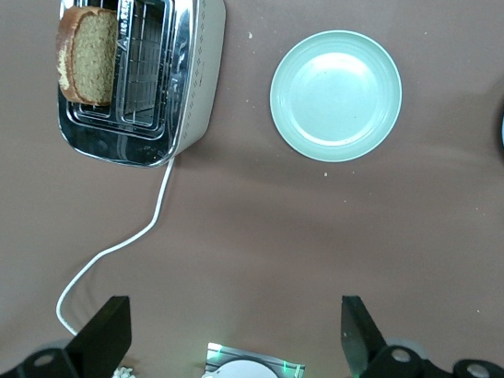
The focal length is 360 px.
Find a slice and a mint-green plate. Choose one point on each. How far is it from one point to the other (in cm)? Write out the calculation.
Slice: at (87, 29), depth ≈ 36.9 cm
Mint-green plate: at (335, 97), depth ≈ 56.1 cm
Gap in the image plane ≈ 30.0 cm
Depth gap = 56.1 - 36.9 = 19.2 cm
Straight-line distance = sqrt(gap in the image plane^2 + depth gap^2) = sqrt(30.0^2 + 19.2^2) = 35.6 cm
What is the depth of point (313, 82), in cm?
55.7
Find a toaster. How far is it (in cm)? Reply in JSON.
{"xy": [169, 11], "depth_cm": 38.0}
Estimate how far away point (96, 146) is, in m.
0.427
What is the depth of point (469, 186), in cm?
58.6
